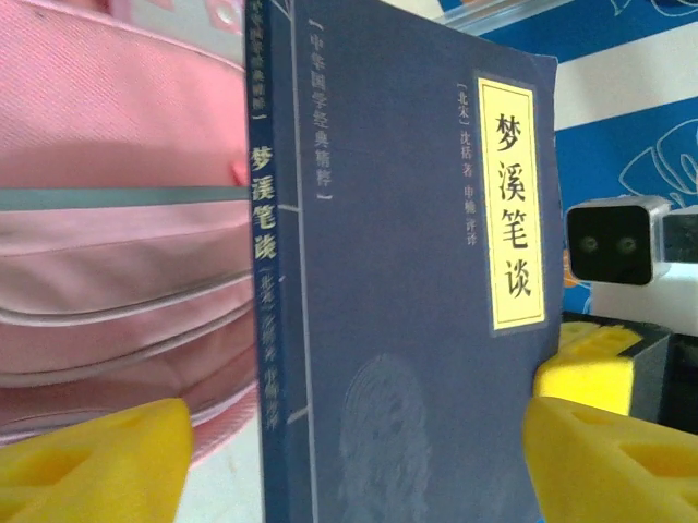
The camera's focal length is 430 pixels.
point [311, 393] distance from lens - 110 millimeters.
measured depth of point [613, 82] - 662 millimeters.
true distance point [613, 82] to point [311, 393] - 761 millimeters.
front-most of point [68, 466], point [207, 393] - Point [68, 466].
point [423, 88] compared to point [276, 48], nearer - Point [276, 48].
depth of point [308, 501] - 109 millimeters.
